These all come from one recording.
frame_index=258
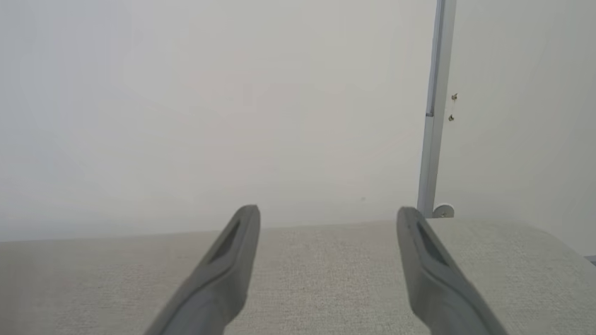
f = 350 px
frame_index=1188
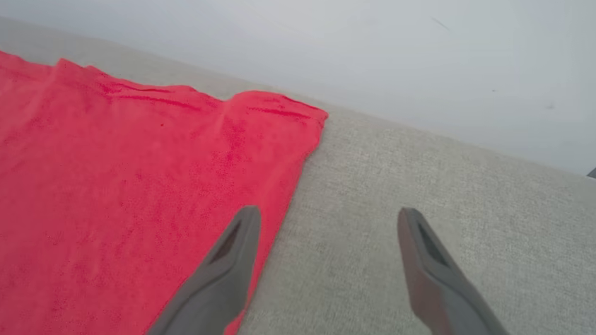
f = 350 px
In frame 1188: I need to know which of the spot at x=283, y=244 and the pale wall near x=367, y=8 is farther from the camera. The farther one is the pale wall near x=367, y=8.
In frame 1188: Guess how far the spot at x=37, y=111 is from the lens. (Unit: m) I'd estimate 0.29 metres.
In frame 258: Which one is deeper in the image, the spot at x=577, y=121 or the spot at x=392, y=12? the spot at x=577, y=121
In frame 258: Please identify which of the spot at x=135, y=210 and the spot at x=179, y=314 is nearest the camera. The spot at x=179, y=314, it seems.
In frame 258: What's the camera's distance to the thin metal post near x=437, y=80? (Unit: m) Around 0.58 metres.
